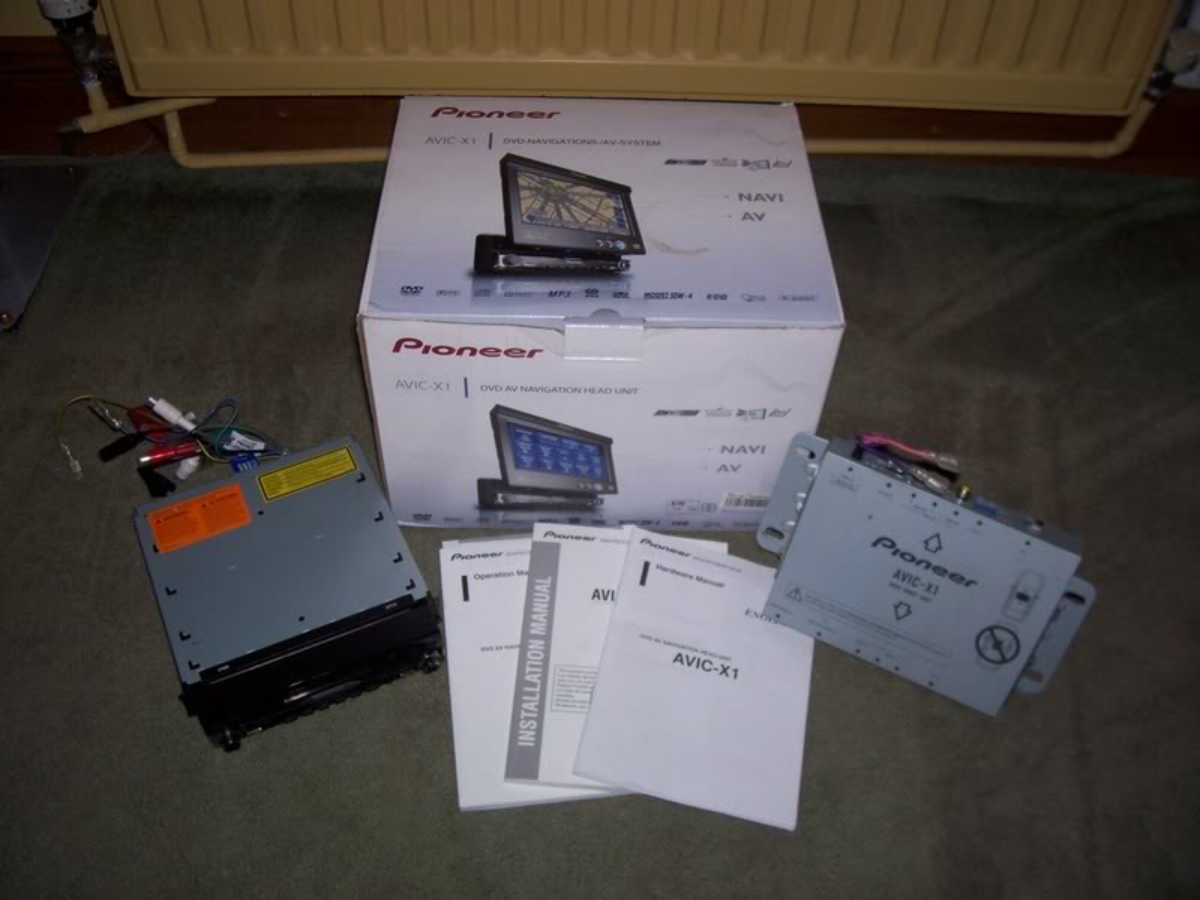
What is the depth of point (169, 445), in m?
0.97
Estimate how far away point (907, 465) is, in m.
0.80
